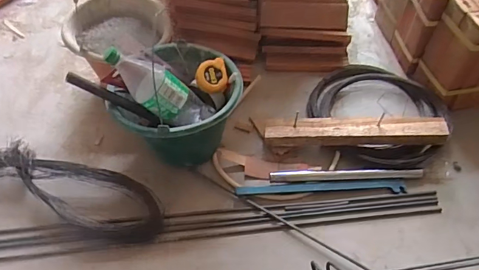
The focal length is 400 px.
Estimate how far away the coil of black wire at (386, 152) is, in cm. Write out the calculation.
Opposite edges: (315, 86), (439, 149)
Physical size ≈ 36.1 cm
Size in the image = sqrt((439 - 315)^2 + (149 - 86)^2) = 139 px
Depth = focal length * physical size / size in the image = 400 * 36.1 / 139 = 103.9 cm
